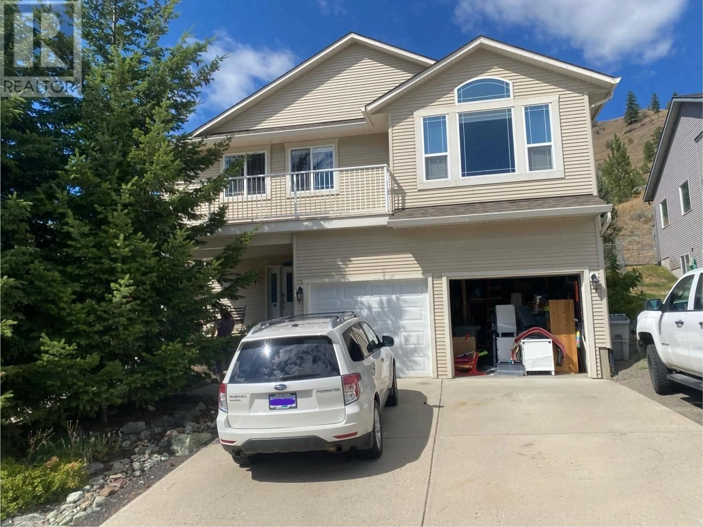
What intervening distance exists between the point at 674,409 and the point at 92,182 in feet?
30.8

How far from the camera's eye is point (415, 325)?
11.3 m

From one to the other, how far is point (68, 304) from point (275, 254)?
739 centimetres

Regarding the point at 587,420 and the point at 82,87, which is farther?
the point at 82,87

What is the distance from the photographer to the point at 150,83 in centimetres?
871

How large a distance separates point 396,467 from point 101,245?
17.1ft

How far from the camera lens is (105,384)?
6594mm

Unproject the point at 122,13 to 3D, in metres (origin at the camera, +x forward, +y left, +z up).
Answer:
(9.28, 4.46, 4.86)

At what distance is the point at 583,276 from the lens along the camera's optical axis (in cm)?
1048

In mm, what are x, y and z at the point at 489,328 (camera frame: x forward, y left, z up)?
(13695, -3977, -1853)

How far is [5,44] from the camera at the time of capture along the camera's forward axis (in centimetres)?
696

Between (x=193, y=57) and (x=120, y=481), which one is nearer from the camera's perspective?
(x=120, y=481)

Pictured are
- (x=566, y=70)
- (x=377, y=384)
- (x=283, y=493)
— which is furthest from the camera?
(x=566, y=70)

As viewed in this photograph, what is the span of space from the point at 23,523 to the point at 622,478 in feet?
19.5

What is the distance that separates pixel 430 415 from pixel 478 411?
0.79 meters

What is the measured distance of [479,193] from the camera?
1108 centimetres

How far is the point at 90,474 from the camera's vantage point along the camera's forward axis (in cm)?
582

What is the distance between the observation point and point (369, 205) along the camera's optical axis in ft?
37.7

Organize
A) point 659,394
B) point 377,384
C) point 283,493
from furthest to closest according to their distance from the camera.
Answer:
point 659,394 → point 377,384 → point 283,493

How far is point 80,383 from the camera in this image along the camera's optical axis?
20.6ft

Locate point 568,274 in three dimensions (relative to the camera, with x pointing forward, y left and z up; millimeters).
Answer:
(10773, -4912, -254)

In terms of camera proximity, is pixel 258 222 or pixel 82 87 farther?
pixel 258 222

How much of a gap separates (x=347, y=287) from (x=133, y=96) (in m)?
6.14
